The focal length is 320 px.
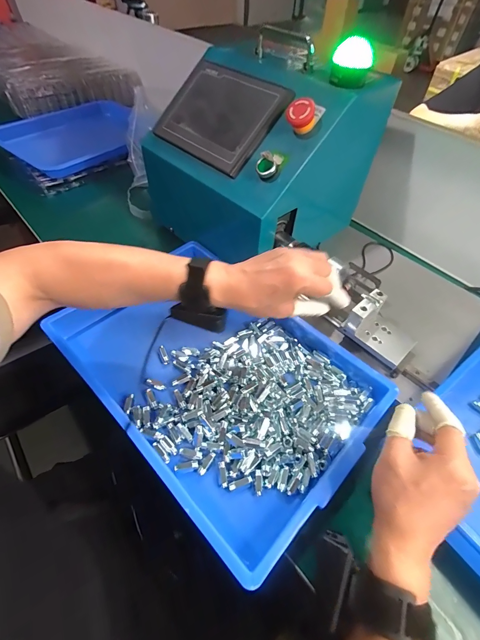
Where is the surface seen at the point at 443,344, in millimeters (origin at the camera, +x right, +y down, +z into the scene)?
(311, 38, 485)

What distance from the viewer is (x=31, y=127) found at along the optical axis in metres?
0.867

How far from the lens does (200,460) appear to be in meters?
0.384

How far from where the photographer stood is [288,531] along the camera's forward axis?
1.041ft

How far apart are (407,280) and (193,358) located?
0.407 m

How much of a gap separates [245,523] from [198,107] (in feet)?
1.988

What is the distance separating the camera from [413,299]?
546 mm

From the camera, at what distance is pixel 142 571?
1.533ft

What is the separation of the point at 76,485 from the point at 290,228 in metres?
0.549

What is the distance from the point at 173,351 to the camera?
474mm

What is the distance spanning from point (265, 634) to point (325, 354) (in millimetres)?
358

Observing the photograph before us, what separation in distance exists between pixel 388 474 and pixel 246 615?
299 millimetres

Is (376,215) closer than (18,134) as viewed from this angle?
Yes

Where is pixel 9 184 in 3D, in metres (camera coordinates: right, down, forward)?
(-0.626, -0.370, 0.860)

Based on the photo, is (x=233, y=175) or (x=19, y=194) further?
(x=19, y=194)

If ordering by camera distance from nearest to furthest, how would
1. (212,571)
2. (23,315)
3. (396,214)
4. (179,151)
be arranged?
(23,315)
(212,571)
(179,151)
(396,214)

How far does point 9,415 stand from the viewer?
2.640 feet

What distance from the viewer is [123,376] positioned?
1.498 feet

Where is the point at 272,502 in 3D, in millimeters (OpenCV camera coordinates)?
(37, 211, 365)

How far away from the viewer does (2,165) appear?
2.693 feet

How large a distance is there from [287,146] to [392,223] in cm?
33.5

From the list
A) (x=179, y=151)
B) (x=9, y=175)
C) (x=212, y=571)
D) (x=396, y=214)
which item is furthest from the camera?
(x=9, y=175)
